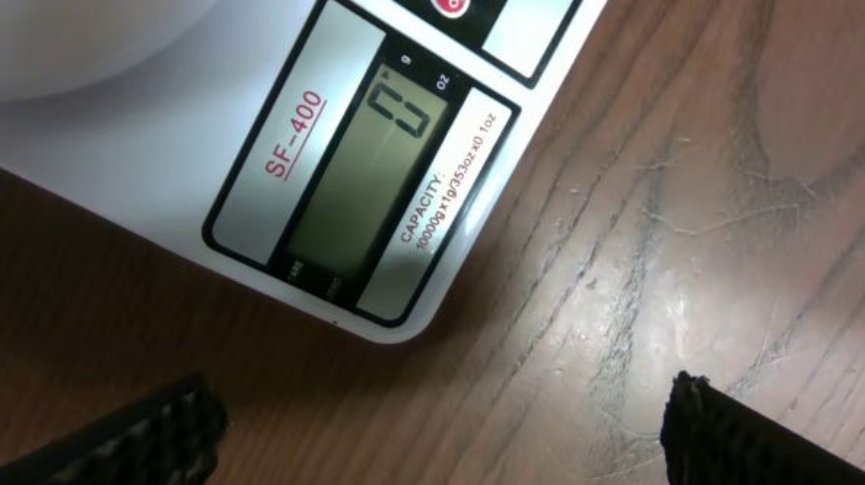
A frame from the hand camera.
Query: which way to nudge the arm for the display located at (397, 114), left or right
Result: Looks like left.
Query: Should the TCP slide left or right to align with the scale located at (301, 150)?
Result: Left, as far as I can tell.
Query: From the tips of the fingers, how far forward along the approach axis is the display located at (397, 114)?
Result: The display located at (397, 114): 50 mm.
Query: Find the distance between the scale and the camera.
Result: The camera is 116 mm from the scale.
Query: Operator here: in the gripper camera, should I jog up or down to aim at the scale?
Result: Up from the camera's view.
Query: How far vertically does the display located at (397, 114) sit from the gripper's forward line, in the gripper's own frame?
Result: Target offset 48 mm up.
